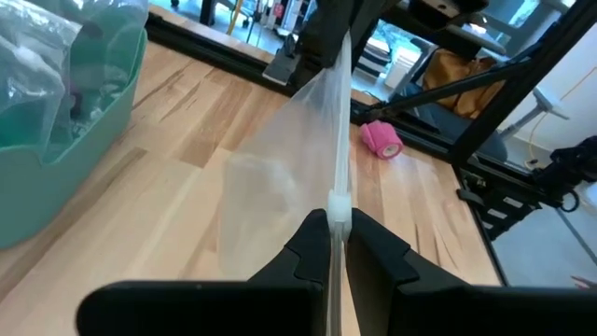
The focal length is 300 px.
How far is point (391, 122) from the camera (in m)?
0.666
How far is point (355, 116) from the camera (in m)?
0.625
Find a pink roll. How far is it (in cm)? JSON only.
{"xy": [380, 138], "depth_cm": 56.1}
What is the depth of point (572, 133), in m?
2.702
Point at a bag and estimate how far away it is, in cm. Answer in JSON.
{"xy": [451, 68], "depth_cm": 151.0}
